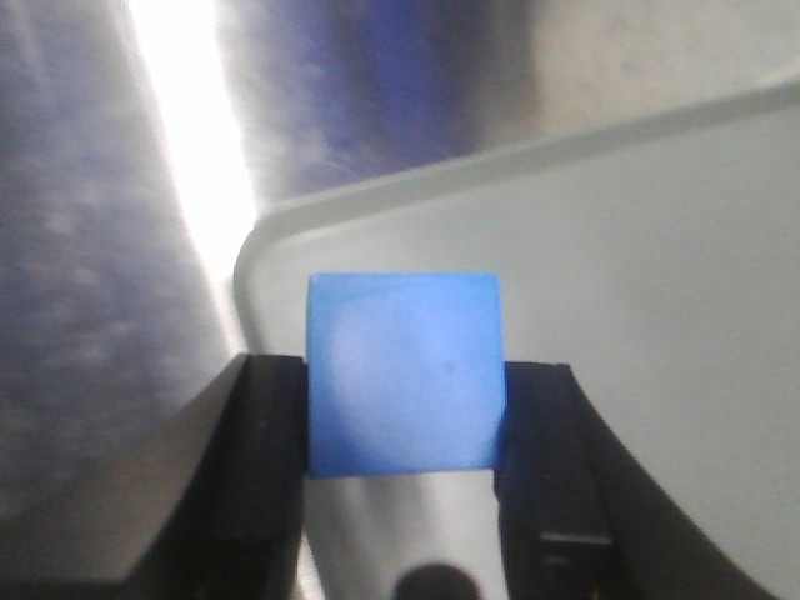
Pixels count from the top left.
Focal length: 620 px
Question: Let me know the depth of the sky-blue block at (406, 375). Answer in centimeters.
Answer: 10.2 cm

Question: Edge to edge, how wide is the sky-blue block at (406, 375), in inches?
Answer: 1.3 in

